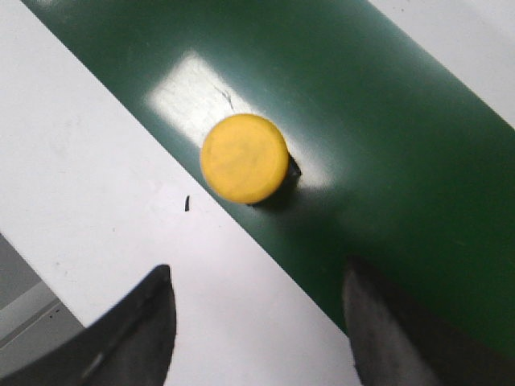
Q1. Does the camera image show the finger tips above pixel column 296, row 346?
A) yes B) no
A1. A

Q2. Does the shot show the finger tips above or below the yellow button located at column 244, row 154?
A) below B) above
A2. A

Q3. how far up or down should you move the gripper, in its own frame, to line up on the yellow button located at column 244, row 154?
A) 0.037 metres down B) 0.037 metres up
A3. B

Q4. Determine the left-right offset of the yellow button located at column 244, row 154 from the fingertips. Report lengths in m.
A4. 0.006 metres left

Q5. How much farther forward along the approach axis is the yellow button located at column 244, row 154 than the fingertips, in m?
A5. 0.016 metres

